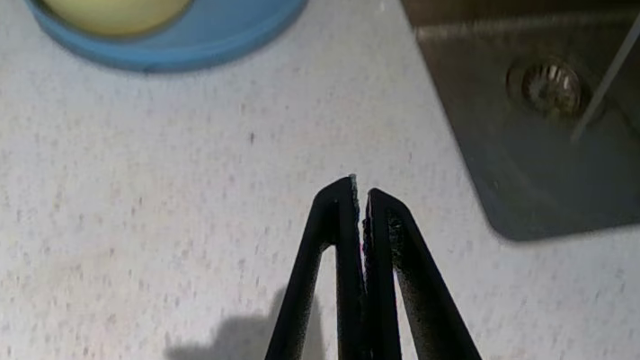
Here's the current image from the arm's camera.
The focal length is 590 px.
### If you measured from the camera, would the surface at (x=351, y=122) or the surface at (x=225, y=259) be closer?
surface at (x=225, y=259)

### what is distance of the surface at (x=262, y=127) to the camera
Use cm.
34.4

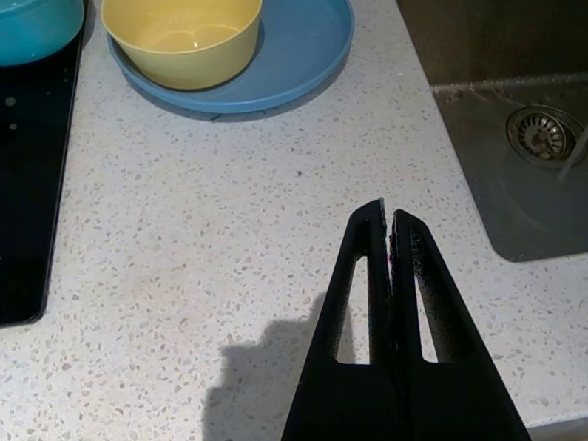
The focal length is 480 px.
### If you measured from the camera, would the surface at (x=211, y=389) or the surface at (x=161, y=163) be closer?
surface at (x=211, y=389)

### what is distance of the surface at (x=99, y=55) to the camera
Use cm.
41.2

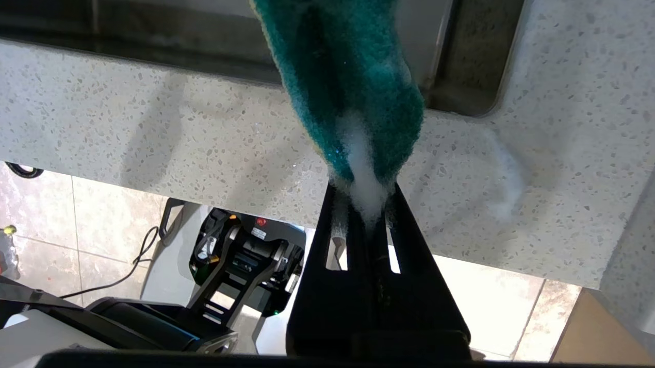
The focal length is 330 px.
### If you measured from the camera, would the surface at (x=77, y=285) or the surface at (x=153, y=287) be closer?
surface at (x=153, y=287)

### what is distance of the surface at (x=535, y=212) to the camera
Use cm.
22.9

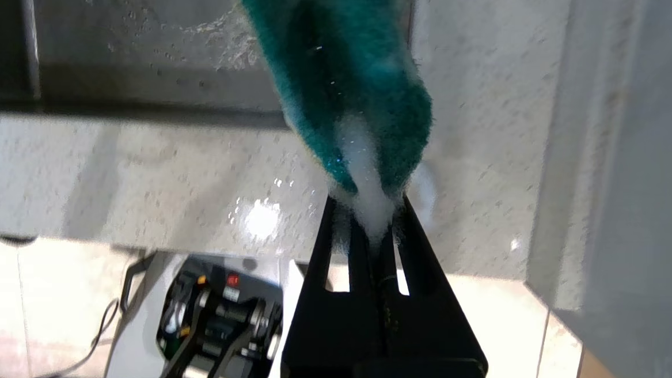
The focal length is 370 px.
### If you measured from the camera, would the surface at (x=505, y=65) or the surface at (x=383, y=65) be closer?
surface at (x=383, y=65)

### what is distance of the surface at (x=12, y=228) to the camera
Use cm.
31.1

